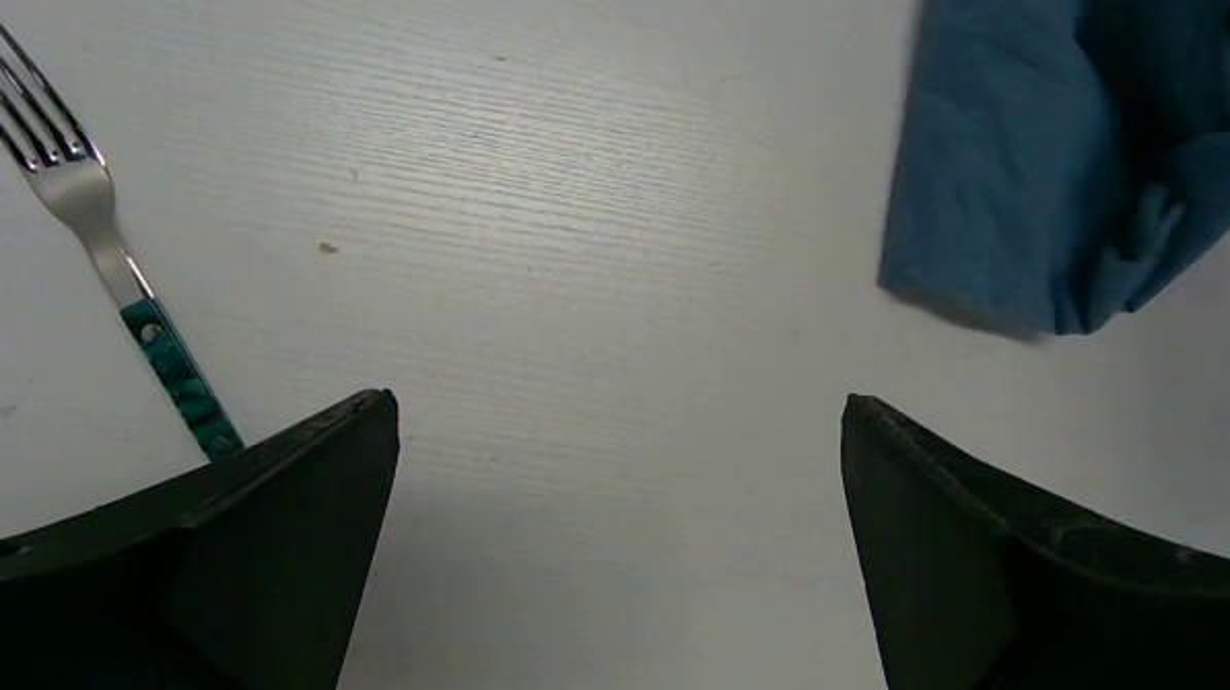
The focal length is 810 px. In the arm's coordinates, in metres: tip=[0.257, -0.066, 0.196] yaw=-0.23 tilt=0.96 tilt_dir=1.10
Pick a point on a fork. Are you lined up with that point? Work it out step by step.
Fork: at (52, 149)
Spot straight below the gripper: (483, 379)
Gap right in the image ≈ -0.152 m
Gap up in the image ≈ 0.082 m
Image right, in the arm's axes = (cos(yaw), sin(yaw)) = (cos(-0.23), sin(-0.23)) = (0.974, -0.228)
Image up, in the arm's axes = (-sin(yaw), cos(yaw)) = (0.228, 0.974)
Move = gap right × image right + gap up × image up = -0.152 × (0.974, -0.228) + 0.082 × (0.228, 0.974) = (-0.129, 0.115) m
New position = tip + move = (0.257, -0.066) + (-0.129, 0.115) = (0.128, 0.049) m
Distance to move = √((-0.129)² + 0.115²) = 0.173 m
Lined up (within 0.02 m)? 0.173 ≥ 0.02, so no
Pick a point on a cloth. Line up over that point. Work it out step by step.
Cloth: at (1109, 97)
Spot straight below the gripper: (483, 379)
Gap right in the image ≈ 0.299 m
Gap up in the image ≈ 0.137 m
Image right, in the arm's axes = (cos(yaw), sin(yaw)) = (cos(-0.23), sin(-0.23)) = (0.974, -0.228)
Image up, in the arm's axes = (-sin(yaw), cos(yaw)) = (0.228, 0.974)
Move = gap right × image right + gap up × image up = 0.299 × (0.974, -0.228) + 0.137 × (0.228, 0.974) = (0.322, 0.065) m
New position = tip + move = (0.257, -0.066) + (0.322, 0.065) = (0.579, -0.001) m
Distance to move = √(0.322² + 0.065²) = 0.328 m
Already lined up (within 0.02 m)? 0.328 ≥ 0.02, so no
